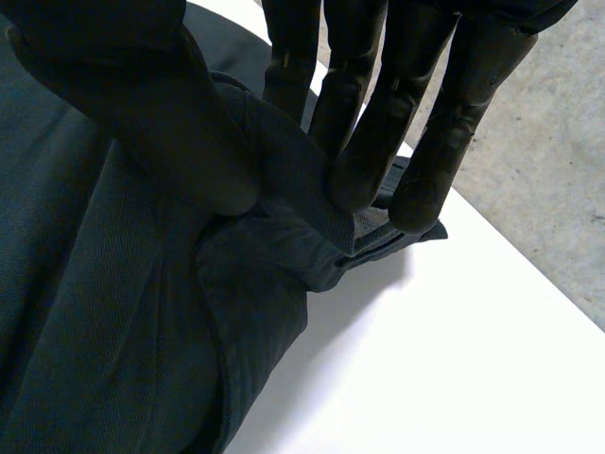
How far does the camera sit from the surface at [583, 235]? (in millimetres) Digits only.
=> 535
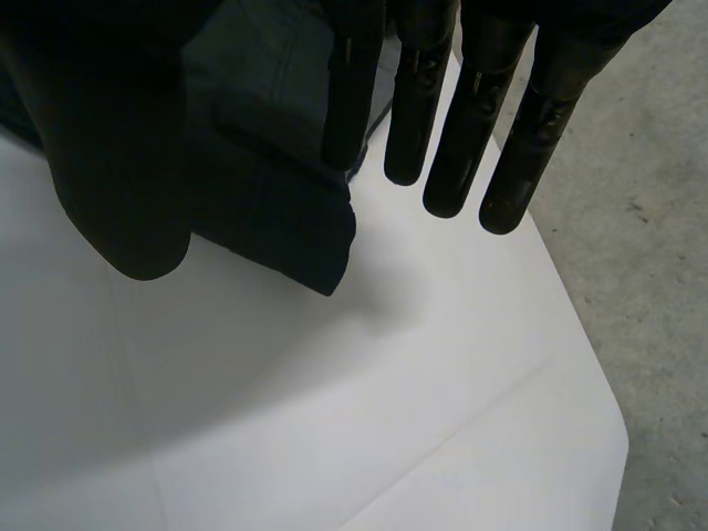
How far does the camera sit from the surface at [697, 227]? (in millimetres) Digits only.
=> 472
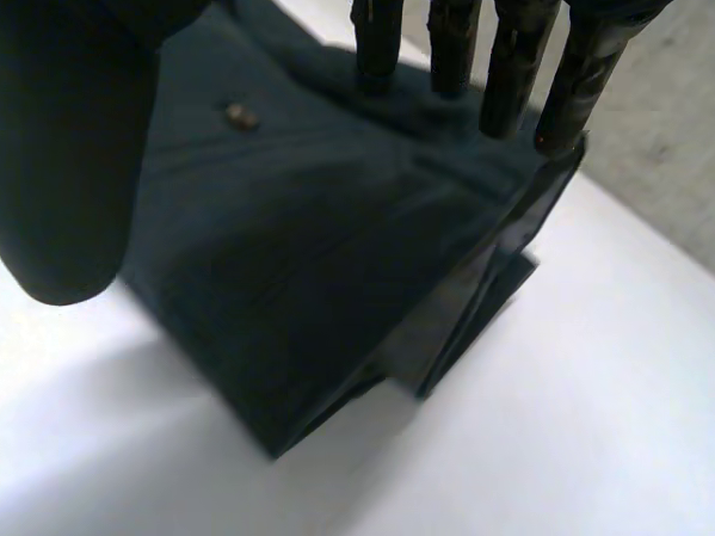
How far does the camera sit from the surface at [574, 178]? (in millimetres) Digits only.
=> 572
